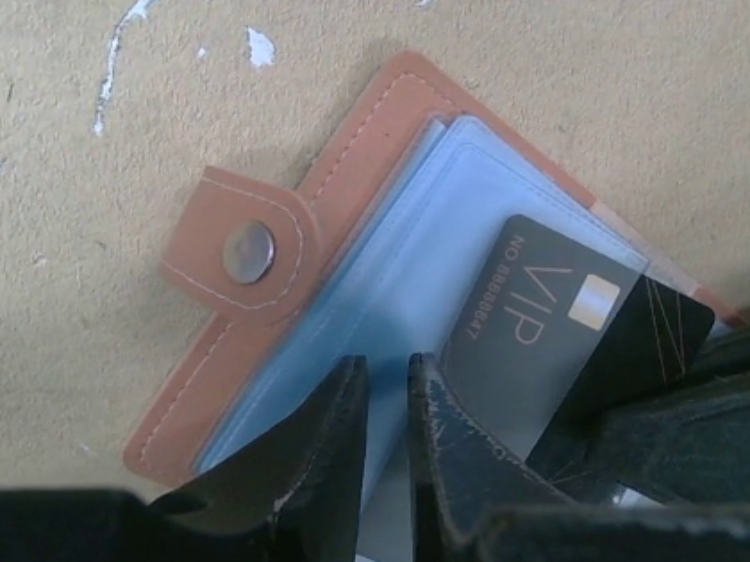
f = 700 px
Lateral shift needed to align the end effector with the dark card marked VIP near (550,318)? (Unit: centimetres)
Close to 4cm to the right.
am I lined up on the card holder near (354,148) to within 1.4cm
no
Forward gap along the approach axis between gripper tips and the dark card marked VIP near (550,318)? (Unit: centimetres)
Approximately 1cm.
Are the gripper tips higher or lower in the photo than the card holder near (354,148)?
In the photo, the gripper tips appear lower than the card holder near (354,148).
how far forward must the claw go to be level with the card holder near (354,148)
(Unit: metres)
0.03m along the approach axis.
